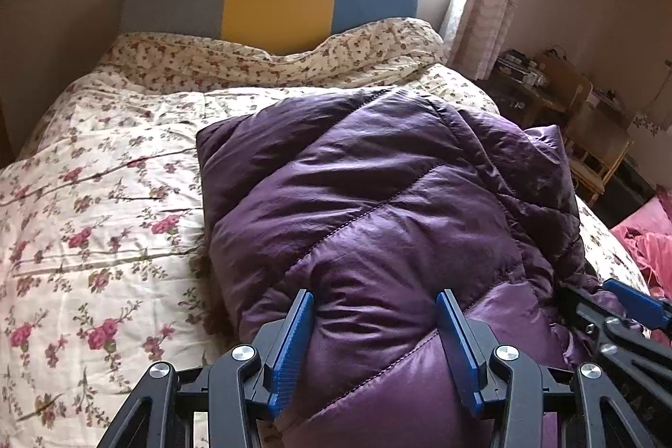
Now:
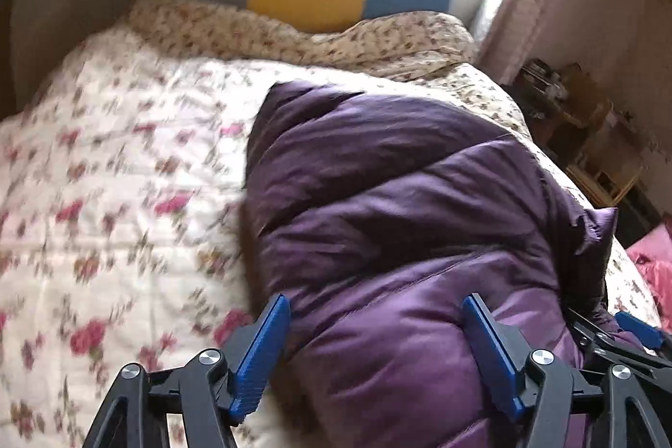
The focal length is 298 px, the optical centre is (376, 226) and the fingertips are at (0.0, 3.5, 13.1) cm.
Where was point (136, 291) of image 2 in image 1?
[141, 294]
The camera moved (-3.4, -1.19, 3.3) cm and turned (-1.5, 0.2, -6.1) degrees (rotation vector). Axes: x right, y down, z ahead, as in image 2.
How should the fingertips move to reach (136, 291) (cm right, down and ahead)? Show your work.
Same point in image 1: (141, 294)
Lens distortion: too large to triangulate
Estimated depth: about 13.0 cm
Right of the camera: about -14.1 cm
Down from the camera: about 3.8 cm
From the fingertips = (right, down, depth) - fingertips = (-14.1, 3.8, 13.0) - (0.0, 3.5, 13.1) = (-14.1, 0.3, -0.1) cm
If I closed now, would that point be between the fingertips? no
